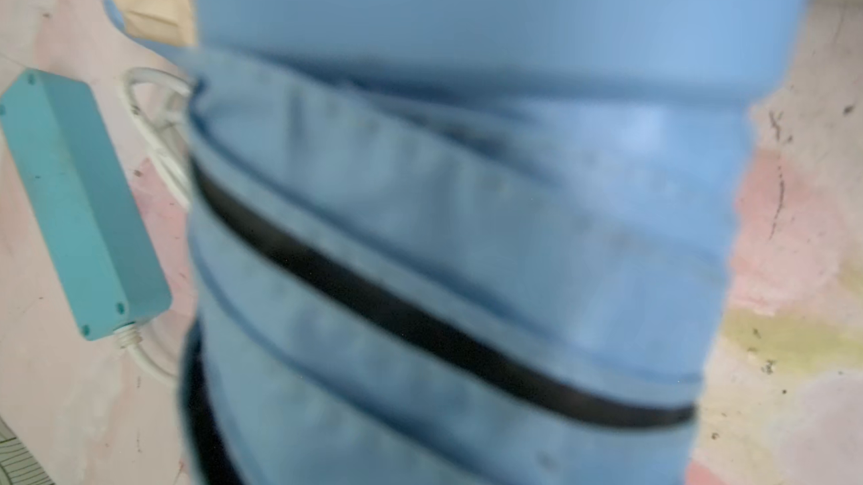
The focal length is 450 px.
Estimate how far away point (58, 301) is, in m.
0.34
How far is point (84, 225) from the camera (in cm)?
27.5
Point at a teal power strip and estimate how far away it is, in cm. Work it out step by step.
Pixel: (110, 273)
Endpoints: (31, 69), (129, 323)
Size in pixels = √((129 - 31)² + (323 - 69)²) = 272 px
Actual size ≈ 16.5 cm
Depth = focal length × actual size / size in pixels = 450 × 16.5 / 272 = 27.3 cm
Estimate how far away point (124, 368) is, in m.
0.32
